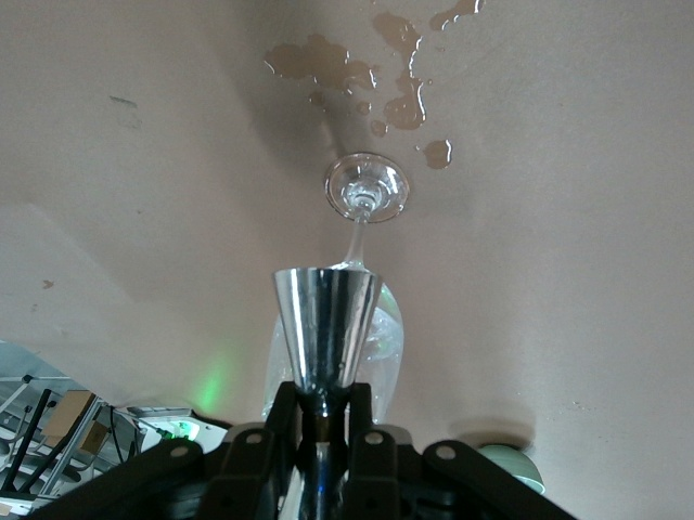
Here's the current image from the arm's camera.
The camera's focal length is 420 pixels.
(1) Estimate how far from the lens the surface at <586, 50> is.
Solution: 9.5 inches
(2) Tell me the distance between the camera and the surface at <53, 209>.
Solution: 16.4 inches
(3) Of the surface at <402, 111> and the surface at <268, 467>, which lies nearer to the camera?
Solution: the surface at <268, 467>
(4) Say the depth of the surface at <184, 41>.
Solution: 10.8 inches
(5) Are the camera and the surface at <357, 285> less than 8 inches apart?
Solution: yes
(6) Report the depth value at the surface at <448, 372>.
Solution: 21.4 inches
